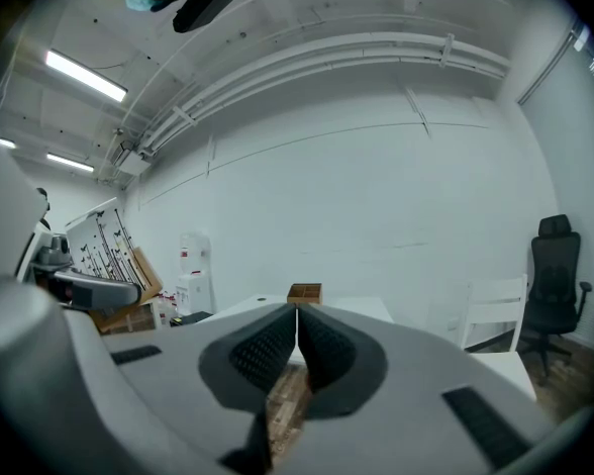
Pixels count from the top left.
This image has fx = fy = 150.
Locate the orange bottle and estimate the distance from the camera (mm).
There isn't an orange bottle in this view.

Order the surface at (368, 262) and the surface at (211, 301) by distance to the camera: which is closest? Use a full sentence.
Of the surface at (368, 262) and the surface at (211, 301), nearest the camera position is the surface at (368, 262).

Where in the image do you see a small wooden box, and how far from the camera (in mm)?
(306, 293), 912mm

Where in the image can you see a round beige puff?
I can't spot any round beige puff.

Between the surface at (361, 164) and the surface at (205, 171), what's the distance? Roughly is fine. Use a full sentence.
The 3D distance between the surface at (361, 164) and the surface at (205, 171) comes to 1920mm.

